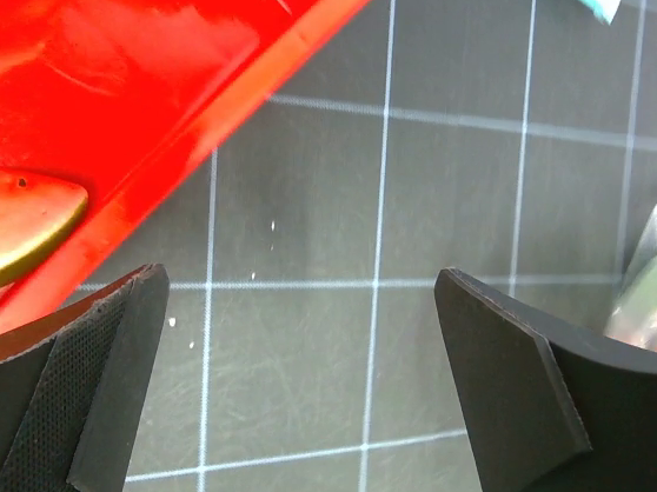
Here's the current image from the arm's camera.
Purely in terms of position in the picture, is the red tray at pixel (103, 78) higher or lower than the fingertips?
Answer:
Higher
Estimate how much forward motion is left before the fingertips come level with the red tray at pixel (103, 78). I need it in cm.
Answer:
12.5 centimetres
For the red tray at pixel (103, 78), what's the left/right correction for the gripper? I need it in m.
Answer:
Left: 0.101 metres
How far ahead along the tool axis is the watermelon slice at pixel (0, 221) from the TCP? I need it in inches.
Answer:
1.8 inches
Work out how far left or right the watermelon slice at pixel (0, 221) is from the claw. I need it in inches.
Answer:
Left: 5.1 inches
